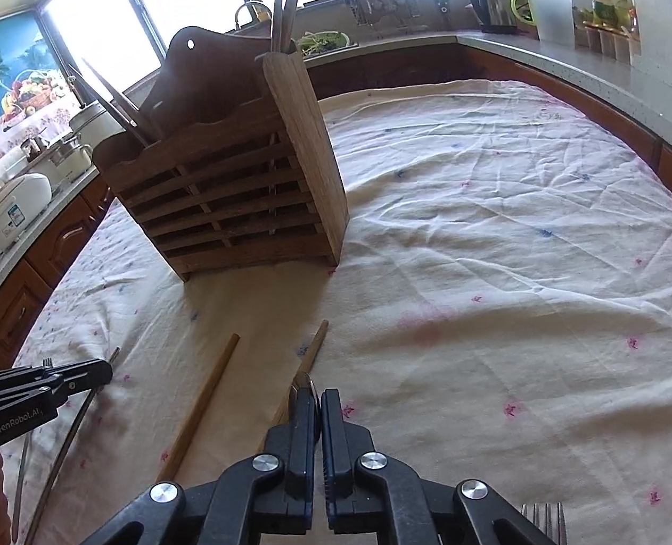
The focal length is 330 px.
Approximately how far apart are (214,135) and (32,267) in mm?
1073

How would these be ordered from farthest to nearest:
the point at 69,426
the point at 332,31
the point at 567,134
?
the point at 332,31
the point at 567,134
the point at 69,426

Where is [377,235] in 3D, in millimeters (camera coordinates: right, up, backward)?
(29, 26, -227)

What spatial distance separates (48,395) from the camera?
0.12 meters

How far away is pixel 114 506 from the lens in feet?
0.40

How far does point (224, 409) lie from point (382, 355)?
8.9 centimetres

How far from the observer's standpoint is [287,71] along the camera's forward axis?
6.22 inches

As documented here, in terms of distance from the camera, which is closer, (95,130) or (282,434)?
(282,434)

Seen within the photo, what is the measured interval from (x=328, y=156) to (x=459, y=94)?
31.7 centimetres

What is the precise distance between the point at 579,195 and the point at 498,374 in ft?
0.58

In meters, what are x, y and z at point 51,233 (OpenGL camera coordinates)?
(-0.974, 0.175, -0.818)

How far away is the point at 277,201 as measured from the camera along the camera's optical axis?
7.48 inches

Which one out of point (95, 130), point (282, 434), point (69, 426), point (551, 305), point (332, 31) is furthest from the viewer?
point (95, 130)

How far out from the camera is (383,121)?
15.52 inches

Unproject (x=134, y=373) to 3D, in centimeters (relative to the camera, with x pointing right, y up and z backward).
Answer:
(-14.4, -6.9, -19.5)

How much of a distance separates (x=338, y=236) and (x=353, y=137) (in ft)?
0.68

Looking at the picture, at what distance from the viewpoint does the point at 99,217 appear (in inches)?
41.33

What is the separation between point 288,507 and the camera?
0.06 meters

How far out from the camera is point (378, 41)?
1.01 metres

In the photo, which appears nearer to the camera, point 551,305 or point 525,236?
point 551,305

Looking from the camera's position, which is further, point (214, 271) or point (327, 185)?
point (214, 271)

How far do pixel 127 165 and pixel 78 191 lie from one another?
1166 mm

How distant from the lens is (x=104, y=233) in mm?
456
